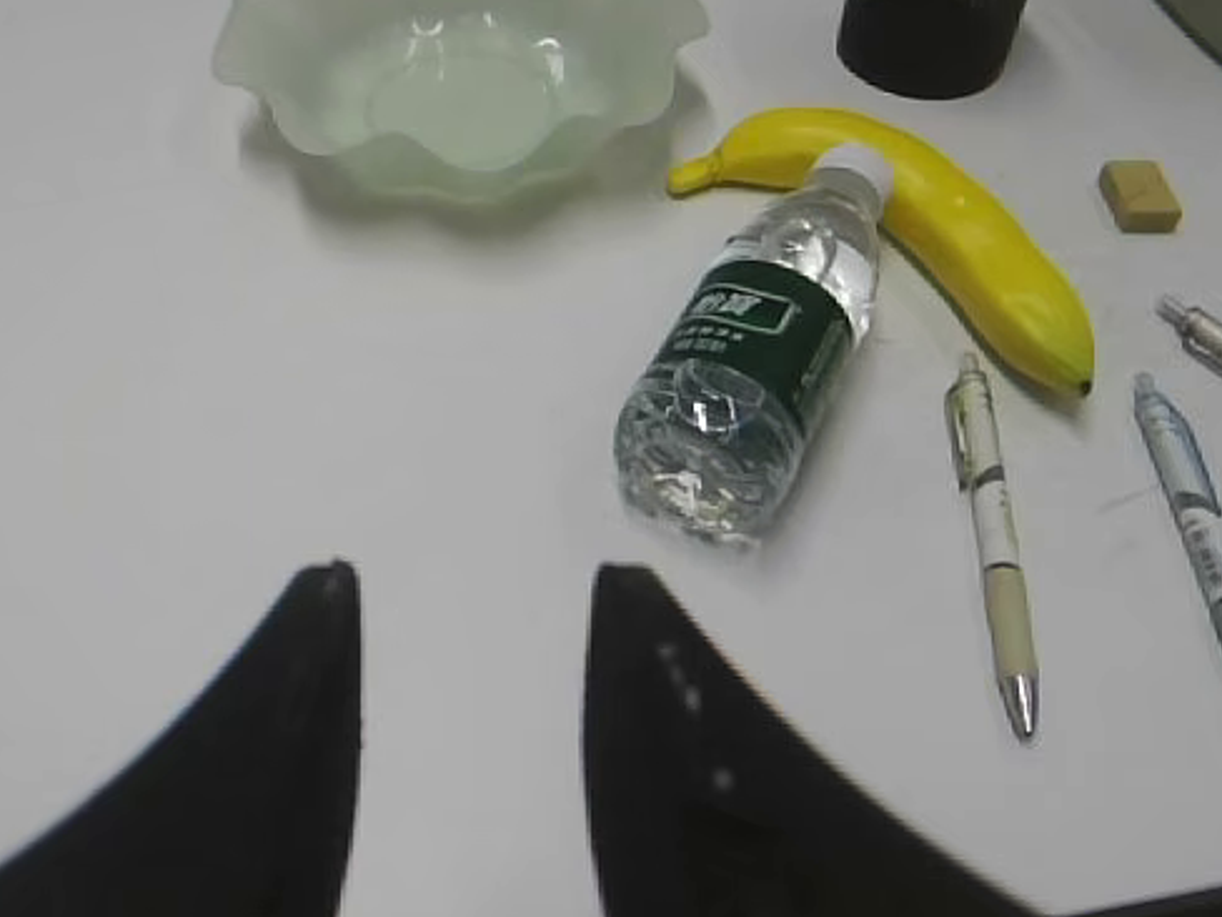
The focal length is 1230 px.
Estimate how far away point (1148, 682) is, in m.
0.371
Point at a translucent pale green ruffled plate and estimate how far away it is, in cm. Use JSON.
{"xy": [446, 41], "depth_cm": 61.2}
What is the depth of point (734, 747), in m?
0.084
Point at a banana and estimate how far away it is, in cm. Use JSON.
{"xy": [947, 219], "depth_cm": 47.3}
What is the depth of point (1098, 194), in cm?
52.4
